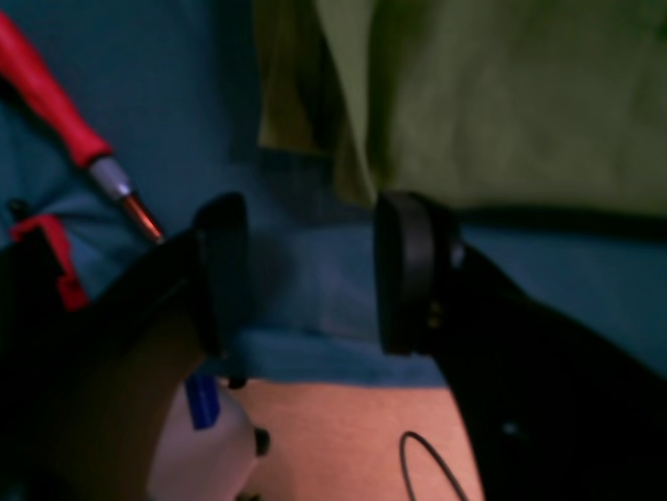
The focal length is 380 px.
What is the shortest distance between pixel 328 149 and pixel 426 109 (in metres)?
0.038

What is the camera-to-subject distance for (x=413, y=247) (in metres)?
0.079

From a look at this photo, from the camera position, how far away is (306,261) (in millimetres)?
162

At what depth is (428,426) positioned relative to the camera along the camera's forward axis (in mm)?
1020

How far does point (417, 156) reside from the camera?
0.127 m

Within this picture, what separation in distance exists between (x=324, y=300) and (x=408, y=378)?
49 mm

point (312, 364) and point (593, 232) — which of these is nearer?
point (593, 232)

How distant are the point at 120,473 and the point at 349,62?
0.112 m

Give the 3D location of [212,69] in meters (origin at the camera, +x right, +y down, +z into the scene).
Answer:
(-0.048, -0.072, 0.150)

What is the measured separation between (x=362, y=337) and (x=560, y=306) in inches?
3.02

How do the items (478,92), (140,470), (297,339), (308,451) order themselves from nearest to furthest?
(140,470) → (478,92) → (297,339) → (308,451)

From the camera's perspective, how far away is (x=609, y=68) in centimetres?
11.2

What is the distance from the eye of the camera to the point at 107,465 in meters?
0.059

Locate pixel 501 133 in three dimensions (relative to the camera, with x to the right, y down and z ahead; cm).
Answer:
(5.3, -3.7, 12.1)

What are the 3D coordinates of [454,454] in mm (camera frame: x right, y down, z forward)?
(324, 550, 1018)

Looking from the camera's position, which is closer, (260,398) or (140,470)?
(140,470)

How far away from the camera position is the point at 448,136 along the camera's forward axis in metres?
0.124

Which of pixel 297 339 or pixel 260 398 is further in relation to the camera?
pixel 260 398

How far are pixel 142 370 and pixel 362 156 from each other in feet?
0.291

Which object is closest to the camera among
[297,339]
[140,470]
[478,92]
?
[140,470]

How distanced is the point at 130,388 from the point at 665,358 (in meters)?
0.167

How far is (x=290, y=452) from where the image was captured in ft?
3.856

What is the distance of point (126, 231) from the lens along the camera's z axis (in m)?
0.183
